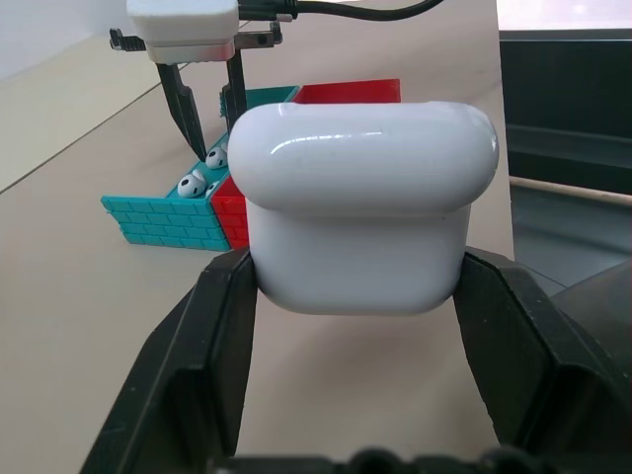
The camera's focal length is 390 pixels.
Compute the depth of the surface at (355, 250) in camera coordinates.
8 centimetres
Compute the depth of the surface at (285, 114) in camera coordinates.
7 centimetres
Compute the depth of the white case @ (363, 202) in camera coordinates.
7 centimetres
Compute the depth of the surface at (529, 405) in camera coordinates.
6 centimetres
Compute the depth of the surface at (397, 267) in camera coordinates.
9 centimetres
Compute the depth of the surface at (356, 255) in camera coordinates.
8 centimetres
